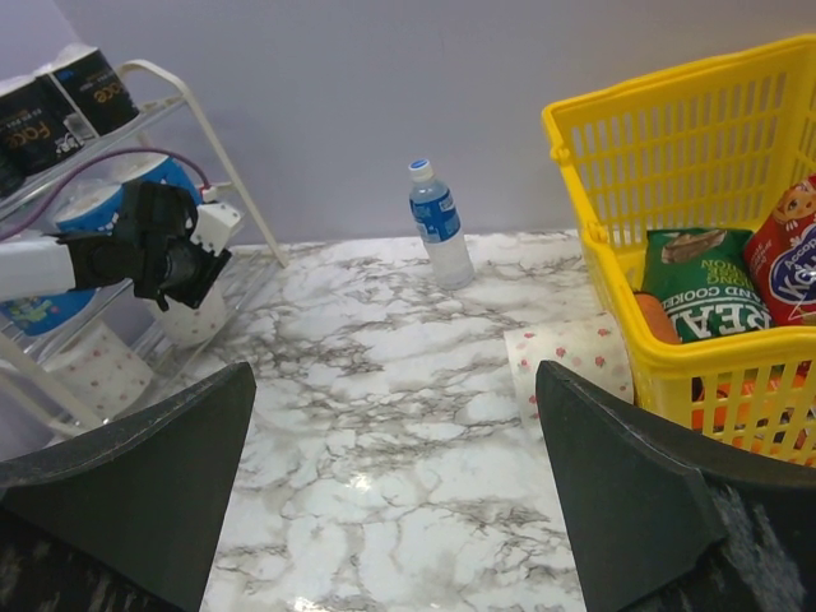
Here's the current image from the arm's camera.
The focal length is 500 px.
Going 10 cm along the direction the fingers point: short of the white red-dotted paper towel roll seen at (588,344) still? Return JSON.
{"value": true}

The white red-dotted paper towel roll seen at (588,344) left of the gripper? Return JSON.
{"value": false}

